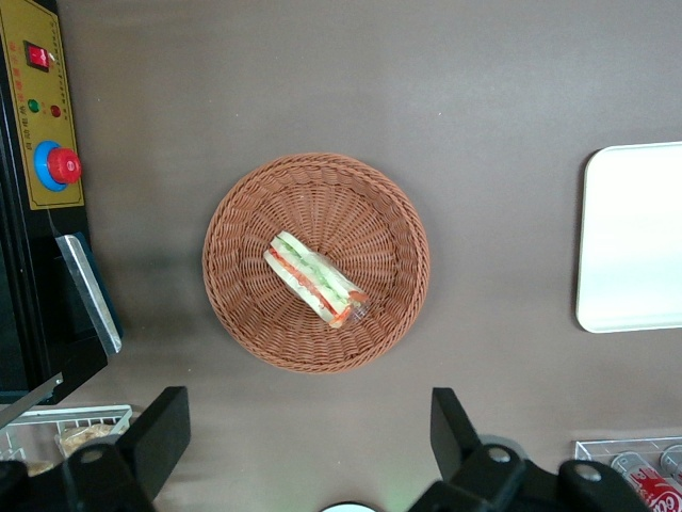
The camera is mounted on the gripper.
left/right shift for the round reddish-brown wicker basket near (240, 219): Left: 123 mm.
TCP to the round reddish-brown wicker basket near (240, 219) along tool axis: 399 mm.
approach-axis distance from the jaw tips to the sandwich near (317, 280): 334 mm.
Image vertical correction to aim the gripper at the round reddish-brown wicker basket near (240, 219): Up.
